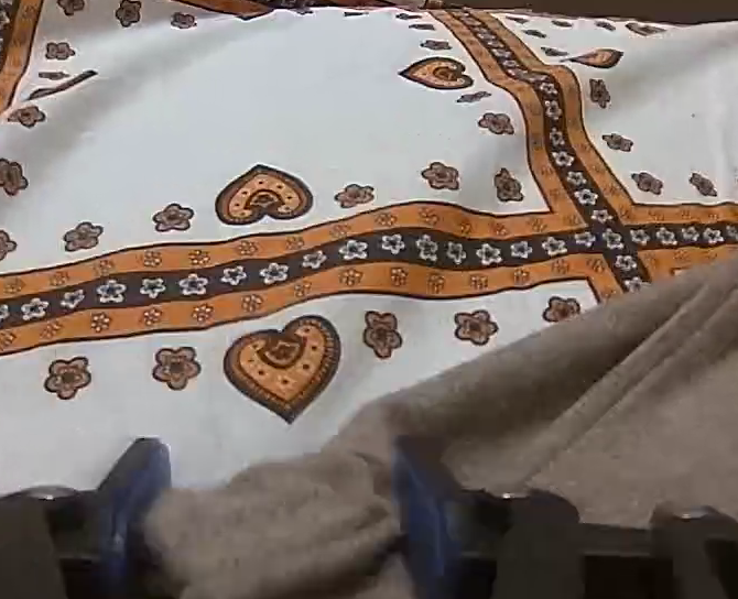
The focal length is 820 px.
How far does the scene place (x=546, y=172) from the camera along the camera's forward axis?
0.865 ft

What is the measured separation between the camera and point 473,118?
0.277 metres

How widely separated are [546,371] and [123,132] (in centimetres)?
15.0

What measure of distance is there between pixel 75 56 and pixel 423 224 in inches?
5.77

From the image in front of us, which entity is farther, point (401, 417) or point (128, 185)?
point (128, 185)

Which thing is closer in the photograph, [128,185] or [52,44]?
[128,185]

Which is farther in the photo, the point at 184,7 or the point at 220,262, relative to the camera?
the point at 184,7

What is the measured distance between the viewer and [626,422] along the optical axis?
0.595 ft

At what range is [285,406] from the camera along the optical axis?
183 mm

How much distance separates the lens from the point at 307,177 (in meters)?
0.242

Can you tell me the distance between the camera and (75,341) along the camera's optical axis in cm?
18.7

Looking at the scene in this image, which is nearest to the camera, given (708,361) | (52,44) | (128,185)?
(708,361)

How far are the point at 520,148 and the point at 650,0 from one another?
0.835 metres

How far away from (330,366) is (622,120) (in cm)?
17.2

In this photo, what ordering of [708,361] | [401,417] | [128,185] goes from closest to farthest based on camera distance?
[401,417] → [708,361] → [128,185]

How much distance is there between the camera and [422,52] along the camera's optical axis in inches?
12.08

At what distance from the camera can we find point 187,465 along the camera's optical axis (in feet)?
0.554

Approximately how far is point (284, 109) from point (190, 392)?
0.120 meters

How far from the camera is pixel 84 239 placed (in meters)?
0.212

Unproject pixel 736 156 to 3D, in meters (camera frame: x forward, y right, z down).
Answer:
(0.297, 0.146, -0.054)

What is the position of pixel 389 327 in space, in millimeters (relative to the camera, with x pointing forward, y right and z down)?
(204, 5, 7)

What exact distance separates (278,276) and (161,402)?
4.8 cm

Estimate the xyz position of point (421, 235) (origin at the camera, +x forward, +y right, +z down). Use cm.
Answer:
(22.9, 1.5, -1.8)
